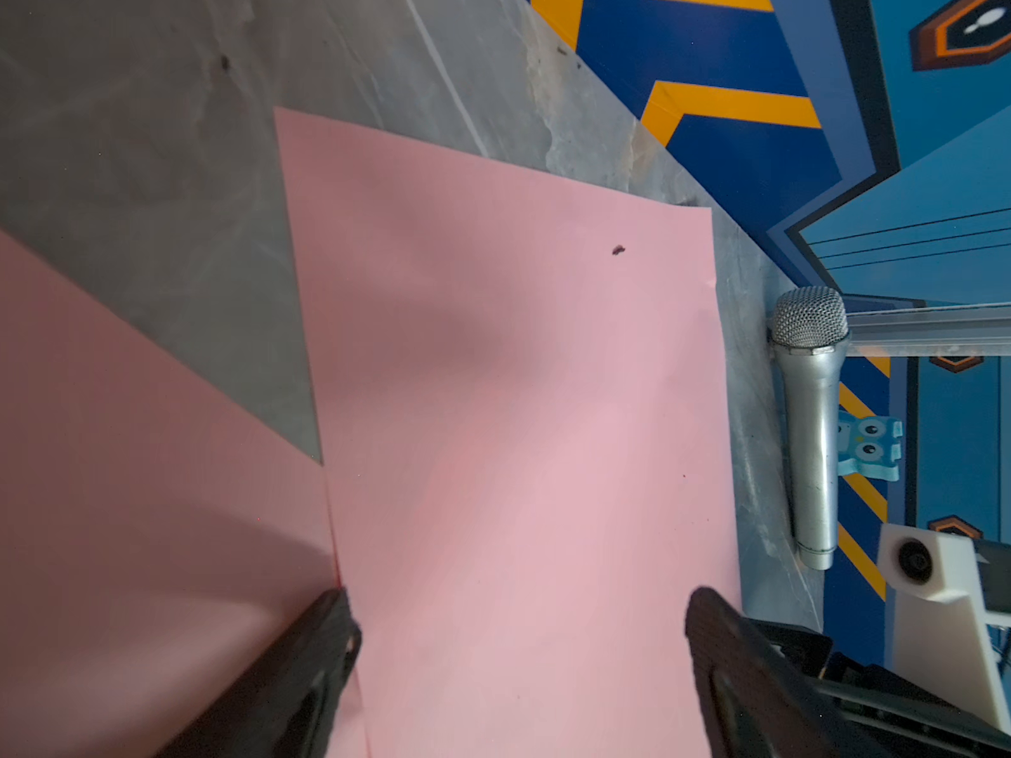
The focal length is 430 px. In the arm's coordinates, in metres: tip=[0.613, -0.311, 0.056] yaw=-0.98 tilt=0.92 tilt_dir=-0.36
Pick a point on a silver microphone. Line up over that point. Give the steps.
Silver microphone: at (808, 315)
Spot straight below the gripper: (440, 569)
Error right in the image ≈ 0.275 m
Error up in the image ≈ 0.087 m
Image right, in the arm's axes = (cos(yaw), sin(yaw)) = (cos(-0.98), sin(-0.98)) = (0.557, -0.830)
Image up, in the arm's axes = (-sin(yaw), cos(yaw)) = (0.830, 0.557)
Move = error right × image right + error up × image up = 0.275 × (0.557, -0.830) + 0.087 × (0.830, 0.557) = (0.225, -0.180) m
Goal = tip + move = (0.613, -0.311) + (0.225, -0.180) = (0.838, -0.491) m
Length of the move = √(0.225² + (-0.180)²) = 0.288 m
Lined up before the move (within 0.02 m)? 0.288 ≥ 0.02, so no
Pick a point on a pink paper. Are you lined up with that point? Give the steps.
Pink paper: at (131, 540)
Spot straight below the gripper: (440, 569)
Error right in the image ≈ -0.062 m
Error up in the image ≈ 0.022 m
Image right, in the arm's axes = (cos(yaw), sin(yaw)) = (cos(-0.98), sin(-0.98)) = (0.557, -0.830)
Image up, in the arm's axes = (-sin(yaw), cos(yaw)) = (0.830, 0.557)
Move = error right × image right + error up × image up = -0.062 × (0.557, -0.830) + 0.022 × (0.830, 0.557) = (-0.016, 0.064) m
Goal = tip + move = (0.613, -0.311) + (-0.016, 0.064) = (0.597, -0.247) m
Length of the move = √((-0.016)² + 0.064²) = 0.066 m
Lined up (within 0.02 m)? 0.066 ≥ 0.02, so no
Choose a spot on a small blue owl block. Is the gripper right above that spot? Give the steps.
Small blue owl block: at (867, 444)
Spot straight below the gripper: (440, 569)
Error right in the image ≈ 0.384 m
Error up in the image ≈ -0.006 m (as if seen from straight overhead; perspective puts the point's pixel above the landing spot)
Image right, in the arm's axes = (cos(yaw), sin(yaw)) = (cos(-0.98), sin(-0.98)) = (0.557, -0.830)
Image up, in the arm's axes = (-sin(yaw), cos(yaw)) = (0.830, 0.557)
Move = error right × image right + error up × image up = 0.384 × (0.557, -0.830) + (-0.006) × (0.830, 0.557) = (0.209, -0.322) m
Goal = tip + move = (0.613, -0.311) + (0.209, -0.322) = (0.822, -0.633) m
Length of the move = √(0.209² + (-0.322)²) = 0.384 m
Lined up (within 0.02 m)? 0.384 ≥ 0.02, so no
